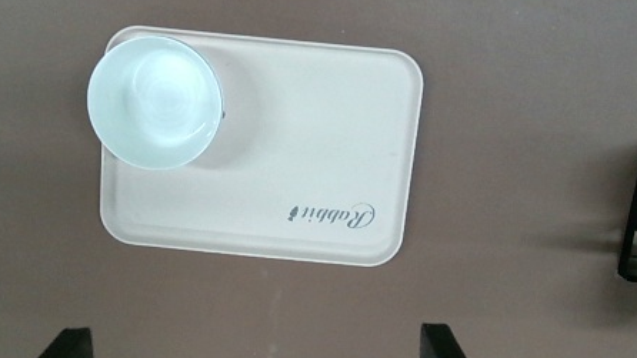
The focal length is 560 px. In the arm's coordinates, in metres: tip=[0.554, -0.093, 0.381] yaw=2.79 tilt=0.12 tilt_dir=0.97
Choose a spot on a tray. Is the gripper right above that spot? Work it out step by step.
Tray: at (319, 136)
Where the gripper would land: (295, 112)
Error right in the image ≈ 0.023 m
Error up in the image ≈ -0.024 m
Image right, in the arm's axes = (cos(yaw), sin(yaw)) = (cos(2.79), sin(2.79)) = (-0.939, 0.344)
Image up, in the arm's axes = (-sin(yaw), cos(yaw)) = (-0.344, -0.939)
Move = error right × image right + error up × image up = 0.023 × (-0.939, 0.344) + (-0.024) × (-0.344, -0.939) = (-0.013, 0.030) m
Target = tip + move = (0.554, -0.093) + (-0.013, 0.030) = (0.541, -0.063) m
Length of the move = √((-0.013)² + 0.030²) = 0.033 m
Lined up (within 0.02 m)? 0.033 ≥ 0.02, so no
